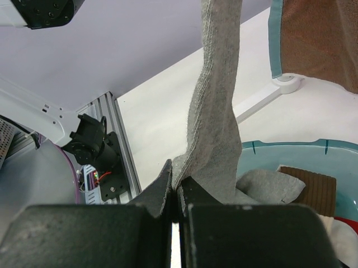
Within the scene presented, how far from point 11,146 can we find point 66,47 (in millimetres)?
458

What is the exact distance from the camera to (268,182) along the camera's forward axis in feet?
1.143

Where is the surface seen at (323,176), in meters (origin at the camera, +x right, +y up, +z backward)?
(0.217, -0.063, -0.322)

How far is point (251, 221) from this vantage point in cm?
3.2

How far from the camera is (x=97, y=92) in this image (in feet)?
2.532

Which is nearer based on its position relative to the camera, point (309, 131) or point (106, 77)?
point (309, 131)

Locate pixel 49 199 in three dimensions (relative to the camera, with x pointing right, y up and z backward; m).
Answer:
(-0.344, -0.175, -0.580)

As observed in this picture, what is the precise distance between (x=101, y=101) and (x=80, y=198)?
1.128 feet

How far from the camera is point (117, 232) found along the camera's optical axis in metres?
0.031

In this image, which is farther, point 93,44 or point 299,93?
point 93,44

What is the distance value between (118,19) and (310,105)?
0.561m

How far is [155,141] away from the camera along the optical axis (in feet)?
1.813

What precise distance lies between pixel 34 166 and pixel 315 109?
2.603 ft

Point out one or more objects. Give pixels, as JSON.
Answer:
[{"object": "grey fabric sock", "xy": [215, 111]}]

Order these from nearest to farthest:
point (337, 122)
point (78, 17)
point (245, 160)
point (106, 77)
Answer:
point (245, 160) → point (337, 122) → point (78, 17) → point (106, 77)

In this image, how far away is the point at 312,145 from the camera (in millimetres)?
314

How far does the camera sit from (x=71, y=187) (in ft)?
1.888

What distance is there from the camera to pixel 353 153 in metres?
0.287
